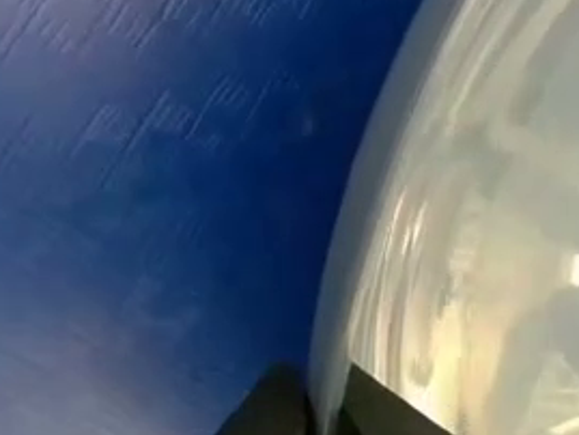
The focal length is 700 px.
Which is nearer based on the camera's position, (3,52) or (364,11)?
(3,52)

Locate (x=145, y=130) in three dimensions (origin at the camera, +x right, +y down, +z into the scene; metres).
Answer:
(-0.027, -0.016, 0.132)

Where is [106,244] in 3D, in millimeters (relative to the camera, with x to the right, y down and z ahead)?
(-35, 5, 132)

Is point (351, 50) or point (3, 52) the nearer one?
point (3, 52)

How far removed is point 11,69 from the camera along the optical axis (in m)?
0.117

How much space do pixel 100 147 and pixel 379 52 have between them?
65 millimetres

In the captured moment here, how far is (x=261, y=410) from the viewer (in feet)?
0.274

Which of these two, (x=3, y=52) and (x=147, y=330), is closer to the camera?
(x=3, y=52)

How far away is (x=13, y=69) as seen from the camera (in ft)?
0.384

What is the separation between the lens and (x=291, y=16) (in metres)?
0.143

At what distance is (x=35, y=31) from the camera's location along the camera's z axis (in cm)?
11.8

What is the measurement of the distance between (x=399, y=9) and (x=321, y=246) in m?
0.054

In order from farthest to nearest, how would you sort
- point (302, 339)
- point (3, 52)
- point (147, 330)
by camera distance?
1. point (302, 339)
2. point (147, 330)
3. point (3, 52)

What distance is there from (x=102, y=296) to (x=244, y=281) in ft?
0.103

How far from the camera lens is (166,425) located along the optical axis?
14.7 centimetres

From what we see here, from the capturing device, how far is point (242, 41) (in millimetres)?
138

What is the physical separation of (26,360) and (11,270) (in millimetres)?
18

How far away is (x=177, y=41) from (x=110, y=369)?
0.214 ft

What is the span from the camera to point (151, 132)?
5.20 inches

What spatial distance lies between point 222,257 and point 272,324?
2.1cm

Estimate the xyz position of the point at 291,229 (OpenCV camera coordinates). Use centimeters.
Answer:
(0.0, 0.3, 15.4)

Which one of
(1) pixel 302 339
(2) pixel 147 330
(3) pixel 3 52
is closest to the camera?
(3) pixel 3 52

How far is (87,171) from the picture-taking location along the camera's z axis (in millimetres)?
127
